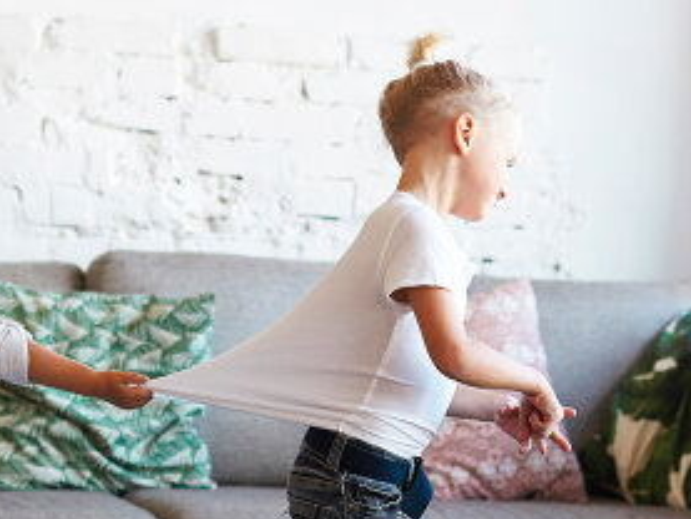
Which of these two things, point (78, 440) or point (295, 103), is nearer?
point (78, 440)

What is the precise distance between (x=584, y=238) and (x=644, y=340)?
58 cm

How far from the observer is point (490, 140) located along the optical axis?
8.23 feet

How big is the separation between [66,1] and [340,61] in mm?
656

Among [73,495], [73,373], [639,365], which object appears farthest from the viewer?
[639,365]

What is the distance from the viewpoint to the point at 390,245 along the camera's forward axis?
238cm

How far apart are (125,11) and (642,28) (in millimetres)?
1302

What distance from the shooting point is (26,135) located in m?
4.29

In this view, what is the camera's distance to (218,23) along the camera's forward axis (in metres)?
4.43

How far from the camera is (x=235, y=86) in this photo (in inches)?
174

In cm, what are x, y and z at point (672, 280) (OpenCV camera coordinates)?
(78, 5, 457)

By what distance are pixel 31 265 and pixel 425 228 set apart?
71.3 inches

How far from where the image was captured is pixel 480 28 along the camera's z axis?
15.2ft

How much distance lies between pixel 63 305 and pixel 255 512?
69 centimetres

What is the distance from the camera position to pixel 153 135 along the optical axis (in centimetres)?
437

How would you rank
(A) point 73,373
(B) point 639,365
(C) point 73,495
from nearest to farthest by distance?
1. (A) point 73,373
2. (C) point 73,495
3. (B) point 639,365

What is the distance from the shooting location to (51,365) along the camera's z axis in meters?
2.36

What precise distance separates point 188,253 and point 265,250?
0.37 m

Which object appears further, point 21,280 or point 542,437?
point 21,280

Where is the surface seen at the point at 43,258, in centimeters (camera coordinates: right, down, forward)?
(-69, 0, 430)

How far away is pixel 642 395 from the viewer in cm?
406

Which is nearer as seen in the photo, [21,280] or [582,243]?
[21,280]

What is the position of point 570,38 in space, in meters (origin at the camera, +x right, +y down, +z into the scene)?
(0.55, -0.54, 4.72)
